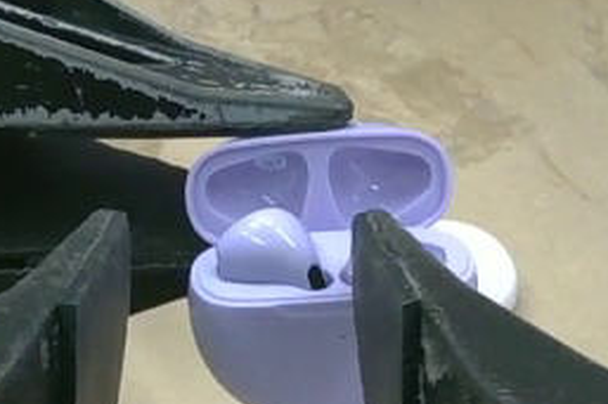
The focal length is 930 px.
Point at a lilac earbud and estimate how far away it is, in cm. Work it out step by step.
Pixel: (266, 249)
Opposite edges: (219, 241), (315, 251)
Size in pixels = sqrt((315 - 219)^2 + (251 - 241)^2) = 97 px
Real size: about 1.6 cm
Distance from the camera = focal length * real size / size in pixels = 930 * 1.6 / 97 = 15.3 cm
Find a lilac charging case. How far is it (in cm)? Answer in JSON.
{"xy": [275, 343], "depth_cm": 15.3}
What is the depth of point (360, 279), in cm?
13.6
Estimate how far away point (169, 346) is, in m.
0.33
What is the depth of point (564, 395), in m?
0.07
